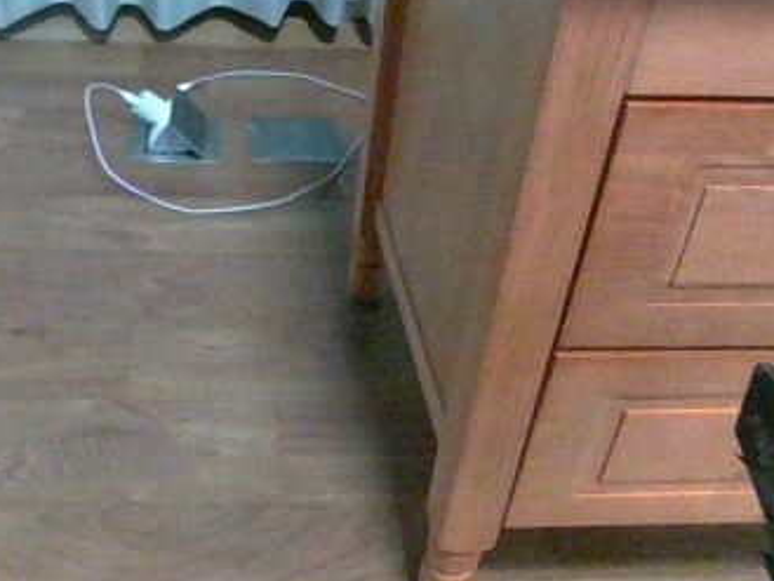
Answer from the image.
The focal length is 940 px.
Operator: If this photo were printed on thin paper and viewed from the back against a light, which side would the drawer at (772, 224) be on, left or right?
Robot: left
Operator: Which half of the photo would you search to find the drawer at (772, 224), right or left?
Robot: right
